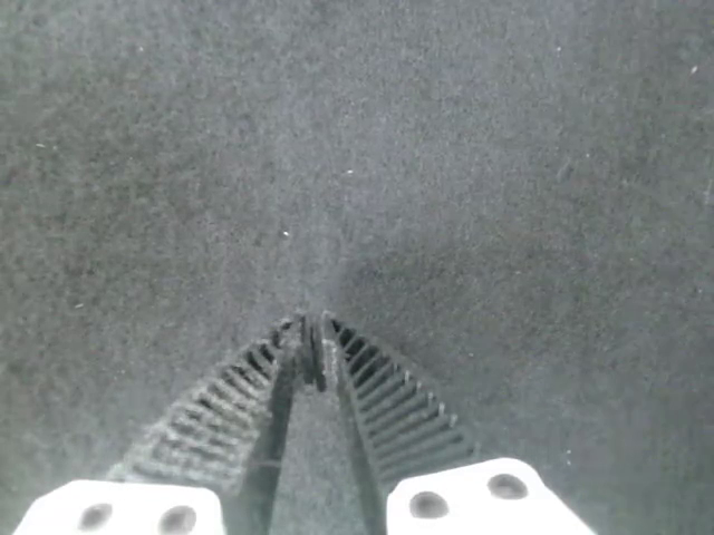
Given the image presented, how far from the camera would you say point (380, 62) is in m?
0.140

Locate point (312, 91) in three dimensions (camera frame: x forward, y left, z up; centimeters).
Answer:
(14.1, 1.0, 4.7)

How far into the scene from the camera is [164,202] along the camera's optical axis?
0.143 meters

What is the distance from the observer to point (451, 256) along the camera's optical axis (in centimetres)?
14.5

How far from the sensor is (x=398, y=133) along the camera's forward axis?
0.465 feet

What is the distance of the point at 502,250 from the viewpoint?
0.144m

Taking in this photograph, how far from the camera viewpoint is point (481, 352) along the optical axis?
14.7cm

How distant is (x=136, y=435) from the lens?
0.481ft

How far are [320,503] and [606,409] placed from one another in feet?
0.287

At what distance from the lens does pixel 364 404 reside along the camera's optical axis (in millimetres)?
98

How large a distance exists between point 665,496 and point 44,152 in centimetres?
20.6

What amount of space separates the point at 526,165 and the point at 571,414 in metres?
0.074

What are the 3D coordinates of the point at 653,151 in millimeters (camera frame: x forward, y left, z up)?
(142, -85, 30)

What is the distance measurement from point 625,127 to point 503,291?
5.6 centimetres

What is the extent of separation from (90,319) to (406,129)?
0.344ft

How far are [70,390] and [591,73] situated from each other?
17.2 cm

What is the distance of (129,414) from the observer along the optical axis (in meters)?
0.147

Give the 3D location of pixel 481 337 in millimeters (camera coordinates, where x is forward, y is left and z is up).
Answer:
(147, -38, -22)
